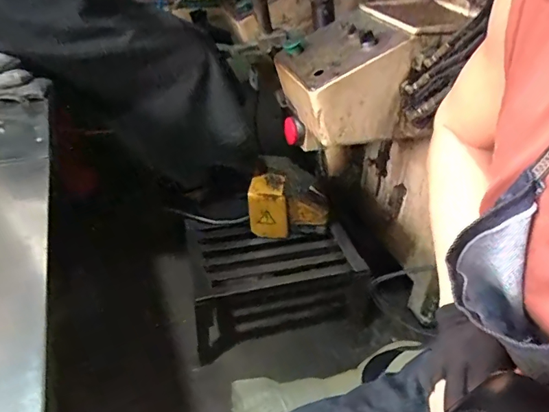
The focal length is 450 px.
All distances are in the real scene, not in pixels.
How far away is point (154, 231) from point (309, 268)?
0.454 m

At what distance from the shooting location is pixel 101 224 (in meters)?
1.198

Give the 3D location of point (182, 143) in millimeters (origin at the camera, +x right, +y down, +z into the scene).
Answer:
(-272, -185, 1326)

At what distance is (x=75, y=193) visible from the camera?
1066 mm

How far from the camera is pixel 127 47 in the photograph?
1070 mm

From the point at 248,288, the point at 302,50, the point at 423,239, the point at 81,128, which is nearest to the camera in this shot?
the point at 302,50

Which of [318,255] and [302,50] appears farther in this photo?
[318,255]

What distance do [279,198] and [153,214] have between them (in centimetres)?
36.1

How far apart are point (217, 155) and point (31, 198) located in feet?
2.437

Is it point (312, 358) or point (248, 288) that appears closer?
point (248, 288)

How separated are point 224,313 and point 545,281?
1.069 meters

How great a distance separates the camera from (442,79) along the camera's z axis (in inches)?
30.62

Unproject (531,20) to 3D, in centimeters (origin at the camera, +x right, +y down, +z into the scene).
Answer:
(16.3, -11.8, 28.0)

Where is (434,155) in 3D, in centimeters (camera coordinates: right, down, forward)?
(17.3, -5.4, 47.8)

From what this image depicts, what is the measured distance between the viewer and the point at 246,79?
135.4 centimetres

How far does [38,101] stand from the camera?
0.890 m

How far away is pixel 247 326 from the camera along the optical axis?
1316mm

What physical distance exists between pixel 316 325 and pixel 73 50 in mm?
1010

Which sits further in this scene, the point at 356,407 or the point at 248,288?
the point at 248,288

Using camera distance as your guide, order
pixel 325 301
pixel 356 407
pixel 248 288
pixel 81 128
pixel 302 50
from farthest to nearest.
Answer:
pixel 325 301
pixel 248 288
pixel 81 128
pixel 302 50
pixel 356 407

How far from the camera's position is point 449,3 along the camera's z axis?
101.8 centimetres

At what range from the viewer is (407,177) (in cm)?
126.5

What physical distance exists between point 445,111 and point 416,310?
3.292ft
